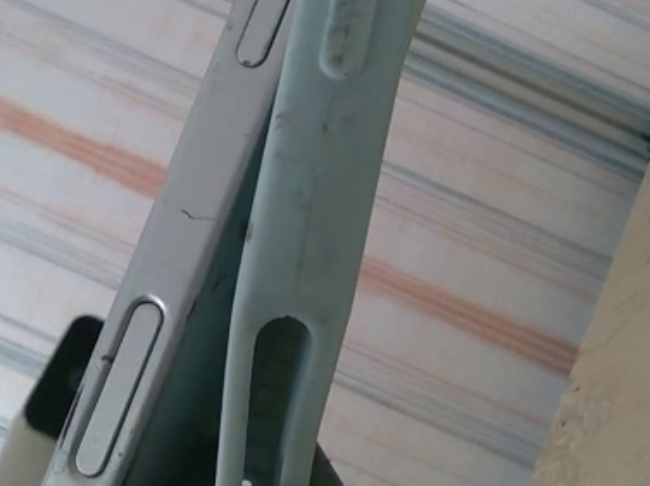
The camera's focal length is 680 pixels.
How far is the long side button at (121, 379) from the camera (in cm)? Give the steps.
Physical span: about 2.1 cm
Opposite edges: (84, 475), (152, 303)
Apparent span = sqrt((152 - 84)^2 + (475 - 303)^2) = 185 px
Distance = focal length * physical span / apparent span = 680 * 2.1 / 185 = 7.7 cm
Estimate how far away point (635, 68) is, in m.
0.647
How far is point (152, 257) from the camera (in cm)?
8.0
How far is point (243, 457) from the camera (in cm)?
6.5
